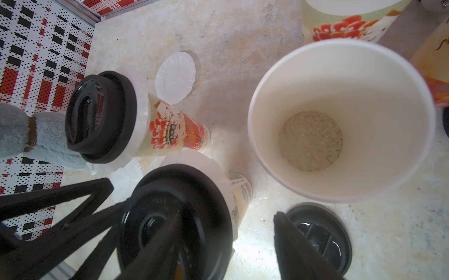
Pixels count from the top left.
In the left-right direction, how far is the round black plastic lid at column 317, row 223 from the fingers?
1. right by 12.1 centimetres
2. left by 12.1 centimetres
1. right by 12.1 centimetres
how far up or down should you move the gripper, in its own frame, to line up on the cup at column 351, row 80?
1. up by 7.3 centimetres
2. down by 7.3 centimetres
1. up by 7.3 centimetres
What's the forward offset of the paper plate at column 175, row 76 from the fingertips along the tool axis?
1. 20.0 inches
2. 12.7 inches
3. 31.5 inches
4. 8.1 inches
2. 12.7 inches
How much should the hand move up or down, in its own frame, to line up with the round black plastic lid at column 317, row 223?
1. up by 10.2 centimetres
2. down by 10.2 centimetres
2. down by 10.2 centimetres
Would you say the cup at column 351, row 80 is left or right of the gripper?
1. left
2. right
2. right
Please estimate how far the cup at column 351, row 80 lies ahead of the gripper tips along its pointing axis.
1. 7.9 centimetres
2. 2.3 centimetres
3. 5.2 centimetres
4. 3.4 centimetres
3. 5.2 centimetres
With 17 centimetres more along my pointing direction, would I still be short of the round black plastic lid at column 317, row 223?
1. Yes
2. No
2. No
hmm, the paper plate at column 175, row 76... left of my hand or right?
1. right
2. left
2. left
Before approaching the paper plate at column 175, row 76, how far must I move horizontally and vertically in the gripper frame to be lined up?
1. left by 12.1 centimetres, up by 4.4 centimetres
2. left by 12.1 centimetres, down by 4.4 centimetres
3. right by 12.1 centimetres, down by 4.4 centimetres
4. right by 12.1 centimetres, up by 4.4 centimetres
1. left by 12.1 centimetres, up by 4.4 centimetres
